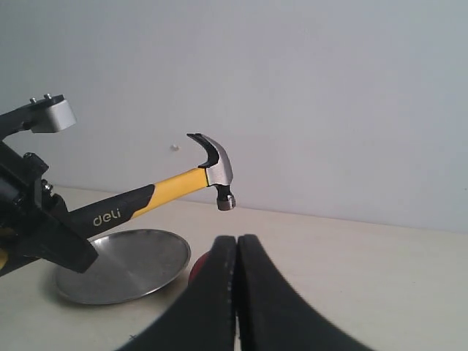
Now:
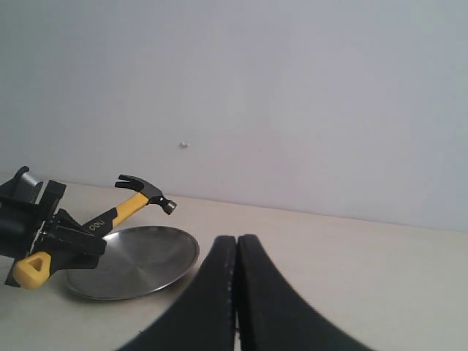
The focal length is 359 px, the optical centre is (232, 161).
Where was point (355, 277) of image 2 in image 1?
[344, 277]
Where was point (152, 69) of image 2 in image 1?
[141, 72]
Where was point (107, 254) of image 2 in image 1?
[99, 259]
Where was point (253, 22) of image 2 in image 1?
[241, 25]
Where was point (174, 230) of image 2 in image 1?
[164, 233]
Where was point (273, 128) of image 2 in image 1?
[263, 130]
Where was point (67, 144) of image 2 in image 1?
[56, 148]
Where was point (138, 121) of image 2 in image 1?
[128, 124]
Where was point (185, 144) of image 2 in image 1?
[176, 147]
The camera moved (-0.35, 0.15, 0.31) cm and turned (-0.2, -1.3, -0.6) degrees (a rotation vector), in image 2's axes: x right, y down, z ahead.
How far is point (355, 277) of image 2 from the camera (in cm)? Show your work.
Match in image 1: (344, 277)
Lens distortion: small
With the camera's turn undone = (344, 277) rotated by (0.2, 1.3, 0.6) degrees = (352, 278)
Parallax in x = 352 − 355 = -3 px, too small to triangulate
Depth ≈ 52.0 cm
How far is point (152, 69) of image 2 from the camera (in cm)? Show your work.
Match in image 1: (141, 72)
Lens distortion: small
With the camera's turn undone = (141, 72) rotated by (0.2, 1.3, 0.6) degrees = (150, 70)
Parallax in x = 150 − 152 = -2 px, too small to triangulate
Depth ≈ 79.7 cm
